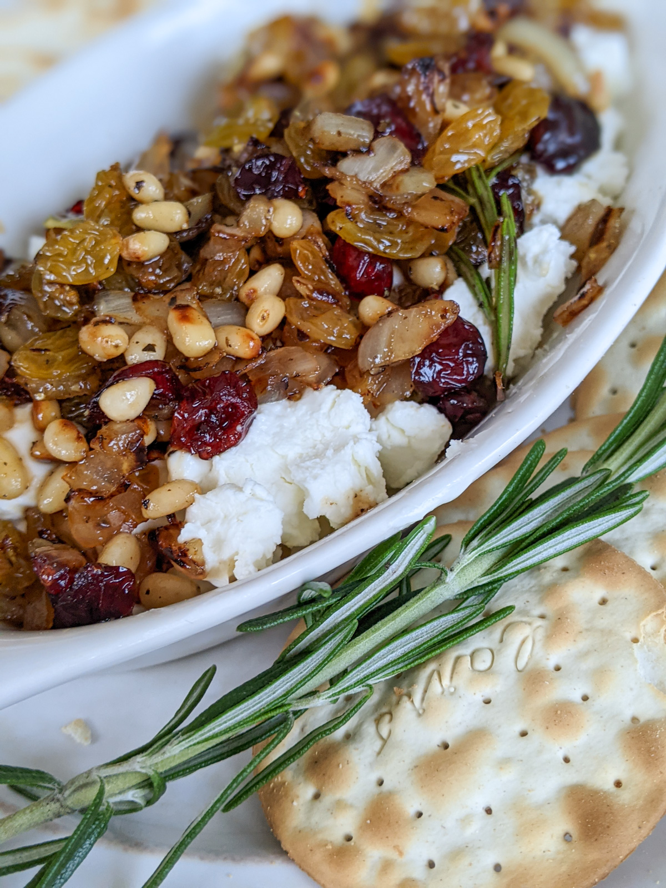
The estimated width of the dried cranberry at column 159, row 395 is 1 cm.
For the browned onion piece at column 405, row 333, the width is 1 cm.
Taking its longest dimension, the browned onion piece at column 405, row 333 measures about 2 cm.
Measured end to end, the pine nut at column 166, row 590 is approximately 1 cm.
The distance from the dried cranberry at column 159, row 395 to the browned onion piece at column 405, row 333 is 5 cm.
